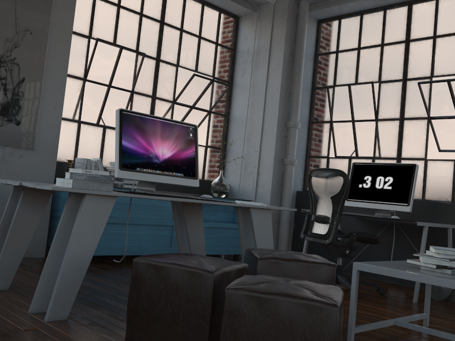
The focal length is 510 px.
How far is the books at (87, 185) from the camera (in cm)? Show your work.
Edge pixels: (55, 181), (113, 187)
Actual size ≈ 34.1 cm
Apparent size = sqrt((113 - 55)^2 + (187 - 181)^2) = 58 px
Distance = focal length * actual size / apparent size = 510 * 34.1 / 58 = 299.8 cm
